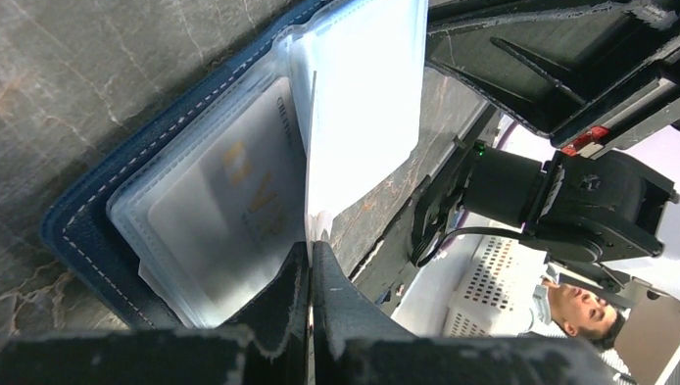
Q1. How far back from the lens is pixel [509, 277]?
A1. 70.8 centimetres

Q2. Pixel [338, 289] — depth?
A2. 9.8 centimetres

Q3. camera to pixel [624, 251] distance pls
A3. 32.5 centimetres

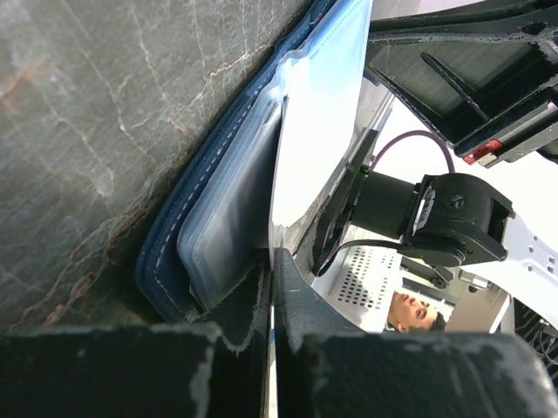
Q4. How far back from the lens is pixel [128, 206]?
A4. 7.8 centimetres

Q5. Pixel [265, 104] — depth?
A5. 11.1 centimetres

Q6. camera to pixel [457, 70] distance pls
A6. 19.2 centimetres

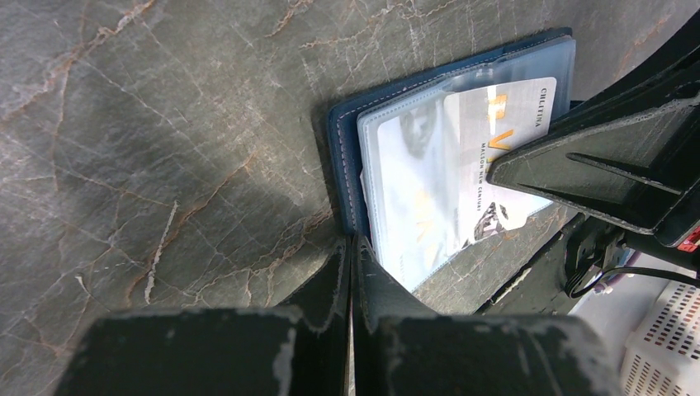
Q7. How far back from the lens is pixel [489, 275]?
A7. 23.9 centimetres

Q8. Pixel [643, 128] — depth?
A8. 15.3 centimetres

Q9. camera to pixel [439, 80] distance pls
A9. 14.6 centimetres

